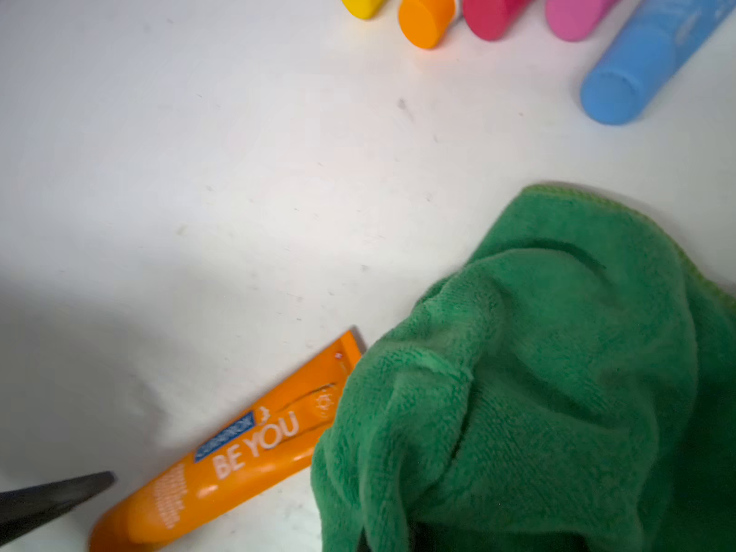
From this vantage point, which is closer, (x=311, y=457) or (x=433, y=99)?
(x=311, y=457)

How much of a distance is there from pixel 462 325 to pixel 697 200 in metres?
0.12

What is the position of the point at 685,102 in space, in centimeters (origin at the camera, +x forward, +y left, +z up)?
(12.6, -14.3, 7.3)

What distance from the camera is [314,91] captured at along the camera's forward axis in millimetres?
196

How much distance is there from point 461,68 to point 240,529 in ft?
0.82

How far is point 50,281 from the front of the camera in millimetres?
243

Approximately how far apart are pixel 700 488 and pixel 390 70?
0.719 feet

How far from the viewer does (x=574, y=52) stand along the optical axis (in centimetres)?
14.7

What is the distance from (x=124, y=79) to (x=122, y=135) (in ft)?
0.17

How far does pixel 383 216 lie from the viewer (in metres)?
0.16

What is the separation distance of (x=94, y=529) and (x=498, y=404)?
19.8 cm

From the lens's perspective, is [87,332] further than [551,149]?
Yes

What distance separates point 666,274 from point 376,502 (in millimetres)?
112

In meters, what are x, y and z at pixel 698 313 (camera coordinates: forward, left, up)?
(0.099, -0.117, -0.012)

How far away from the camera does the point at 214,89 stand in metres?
0.23

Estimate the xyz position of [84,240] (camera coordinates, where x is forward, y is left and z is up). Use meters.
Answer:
(0.240, 0.202, 0.024)

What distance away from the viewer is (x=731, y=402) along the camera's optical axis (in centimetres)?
9.1

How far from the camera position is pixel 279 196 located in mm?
188

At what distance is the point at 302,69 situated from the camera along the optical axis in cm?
20.4

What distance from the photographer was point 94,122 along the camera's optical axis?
0.878ft

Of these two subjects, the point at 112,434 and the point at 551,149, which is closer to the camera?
the point at 551,149

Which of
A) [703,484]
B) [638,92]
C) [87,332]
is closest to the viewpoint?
[703,484]

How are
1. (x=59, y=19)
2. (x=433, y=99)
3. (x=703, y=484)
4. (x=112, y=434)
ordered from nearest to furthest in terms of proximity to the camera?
(x=703, y=484) < (x=433, y=99) < (x=112, y=434) < (x=59, y=19)
